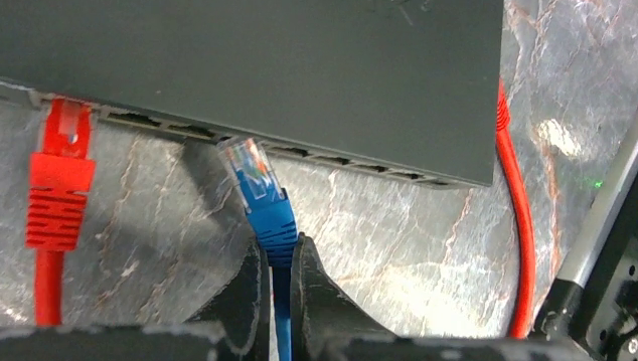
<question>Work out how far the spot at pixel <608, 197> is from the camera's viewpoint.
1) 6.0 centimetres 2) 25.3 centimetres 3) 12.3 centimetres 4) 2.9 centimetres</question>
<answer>2</answer>
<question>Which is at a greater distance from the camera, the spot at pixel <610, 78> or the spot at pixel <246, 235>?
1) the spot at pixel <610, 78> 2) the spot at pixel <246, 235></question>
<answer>1</answer>
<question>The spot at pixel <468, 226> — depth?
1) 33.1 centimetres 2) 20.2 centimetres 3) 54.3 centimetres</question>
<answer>2</answer>
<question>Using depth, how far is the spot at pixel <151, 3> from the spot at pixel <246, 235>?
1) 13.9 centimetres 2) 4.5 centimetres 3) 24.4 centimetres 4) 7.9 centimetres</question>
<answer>4</answer>
